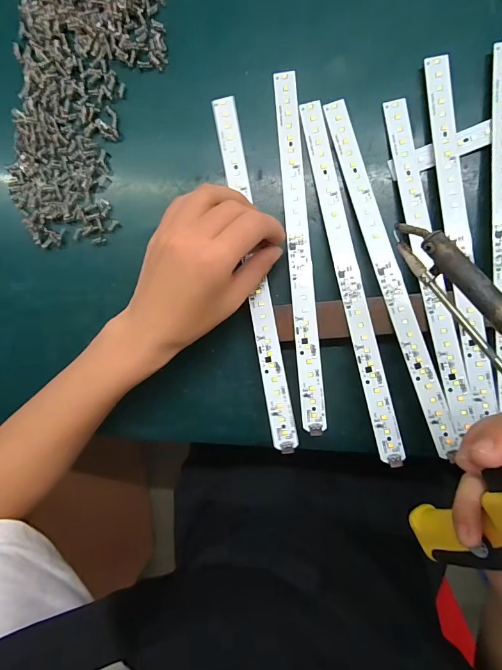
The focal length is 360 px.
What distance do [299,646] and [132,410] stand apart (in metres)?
0.20

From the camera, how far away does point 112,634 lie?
7.21 inches

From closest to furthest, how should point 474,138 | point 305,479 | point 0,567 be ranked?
point 0,567 < point 474,138 < point 305,479

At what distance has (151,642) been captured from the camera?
191 millimetres

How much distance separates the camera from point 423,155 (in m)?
0.28

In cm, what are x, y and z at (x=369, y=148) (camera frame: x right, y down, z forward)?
(9.4, -14.9, 28.6)

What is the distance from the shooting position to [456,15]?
0.28 metres

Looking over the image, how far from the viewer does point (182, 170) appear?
0.30 metres

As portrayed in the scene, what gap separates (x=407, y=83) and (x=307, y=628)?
0.39 metres

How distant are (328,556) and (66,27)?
500 millimetres

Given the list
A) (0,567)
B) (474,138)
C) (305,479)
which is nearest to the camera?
(0,567)

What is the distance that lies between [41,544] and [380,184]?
1.210 ft

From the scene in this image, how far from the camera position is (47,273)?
1.056 feet

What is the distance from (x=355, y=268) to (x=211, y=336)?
12.9 centimetres

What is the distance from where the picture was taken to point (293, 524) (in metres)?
0.35

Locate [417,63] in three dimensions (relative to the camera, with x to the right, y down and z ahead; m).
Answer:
(0.129, -0.210, 0.278)

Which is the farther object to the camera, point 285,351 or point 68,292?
point 68,292

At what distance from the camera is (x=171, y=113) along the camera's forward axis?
30.1 centimetres

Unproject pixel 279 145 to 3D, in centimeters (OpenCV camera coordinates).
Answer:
(2.3, -15.3, 29.0)

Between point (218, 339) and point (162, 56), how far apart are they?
0.785ft

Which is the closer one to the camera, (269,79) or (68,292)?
(269,79)

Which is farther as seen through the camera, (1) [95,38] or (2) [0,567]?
(1) [95,38]

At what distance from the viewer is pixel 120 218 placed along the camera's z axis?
0.31 meters
